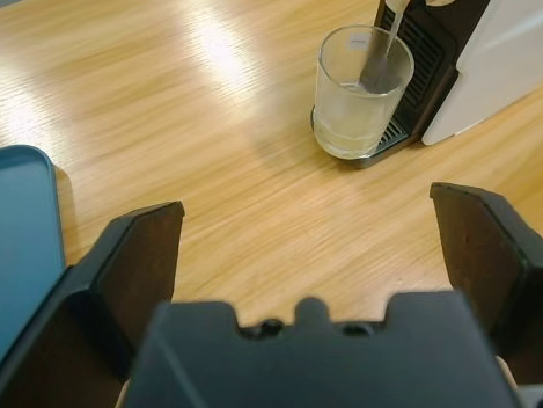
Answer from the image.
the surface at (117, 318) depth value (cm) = 8
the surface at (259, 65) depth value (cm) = 41
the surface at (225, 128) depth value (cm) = 36
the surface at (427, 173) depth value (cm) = 34
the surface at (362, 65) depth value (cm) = 30
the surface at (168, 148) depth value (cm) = 35
